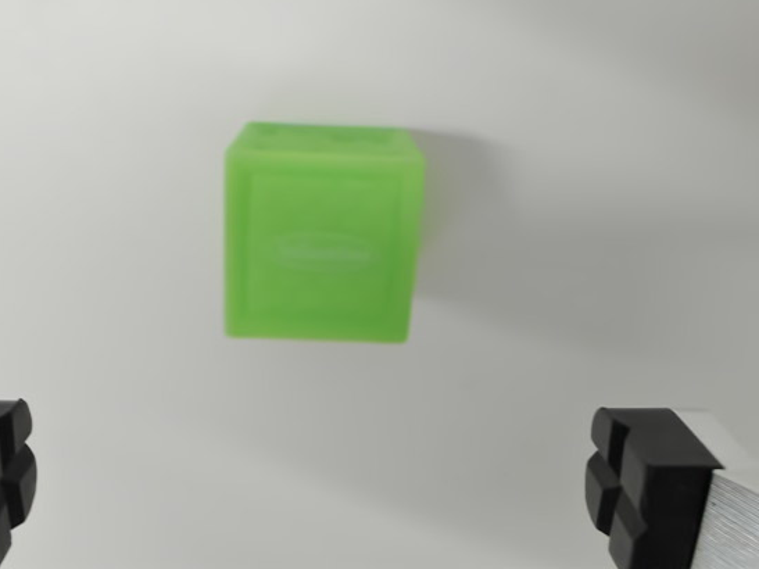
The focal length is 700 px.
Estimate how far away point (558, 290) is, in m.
0.248
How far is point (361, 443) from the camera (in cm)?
26.6
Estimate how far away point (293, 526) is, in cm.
27.6
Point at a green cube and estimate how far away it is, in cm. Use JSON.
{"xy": [322, 200], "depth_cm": 19.0}
